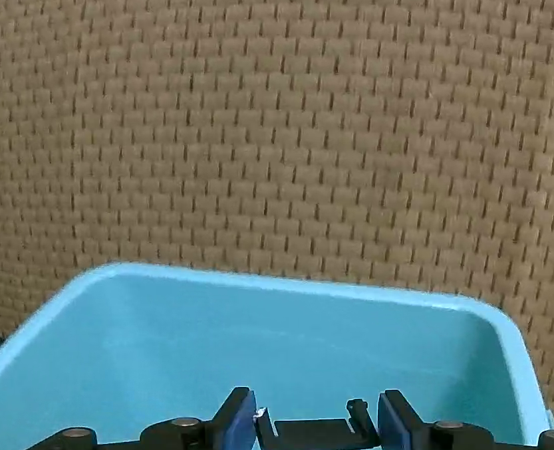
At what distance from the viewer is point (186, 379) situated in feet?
1.005

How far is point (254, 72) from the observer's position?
0.316 meters

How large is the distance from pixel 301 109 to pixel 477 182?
12.3cm

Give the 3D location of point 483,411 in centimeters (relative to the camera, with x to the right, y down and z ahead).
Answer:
(10.5, 9.4, 22.5)

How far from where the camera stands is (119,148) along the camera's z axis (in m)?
0.347

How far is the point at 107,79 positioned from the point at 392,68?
0.198 meters

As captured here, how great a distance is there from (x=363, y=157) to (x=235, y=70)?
0.335 ft

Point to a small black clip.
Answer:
(313,427)

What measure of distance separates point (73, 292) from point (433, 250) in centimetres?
22.9

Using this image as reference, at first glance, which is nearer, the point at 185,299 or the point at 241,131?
the point at 185,299

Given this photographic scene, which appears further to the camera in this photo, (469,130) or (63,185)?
(63,185)

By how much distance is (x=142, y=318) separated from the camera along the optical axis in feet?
0.985

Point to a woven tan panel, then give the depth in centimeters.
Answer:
(348, 95), 30.7 centimeters

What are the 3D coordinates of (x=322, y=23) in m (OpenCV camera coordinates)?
(0.027, -0.130, 0.299)

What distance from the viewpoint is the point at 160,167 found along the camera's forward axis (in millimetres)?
345

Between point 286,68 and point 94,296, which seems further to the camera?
point 286,68

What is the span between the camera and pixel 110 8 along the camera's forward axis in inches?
12.69

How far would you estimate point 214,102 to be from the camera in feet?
1.069

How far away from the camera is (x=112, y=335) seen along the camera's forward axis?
0.976 feet
